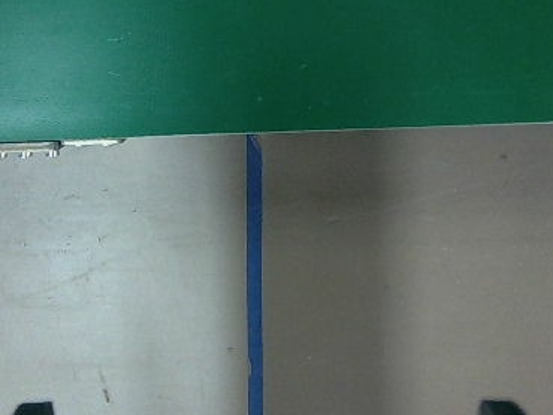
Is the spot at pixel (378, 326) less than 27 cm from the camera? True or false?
False

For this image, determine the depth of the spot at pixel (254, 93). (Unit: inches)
14.4

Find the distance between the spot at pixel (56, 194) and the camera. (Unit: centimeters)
44.0

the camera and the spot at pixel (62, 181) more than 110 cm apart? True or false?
False

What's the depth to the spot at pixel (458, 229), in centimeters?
46.9

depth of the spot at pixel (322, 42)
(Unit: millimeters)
363

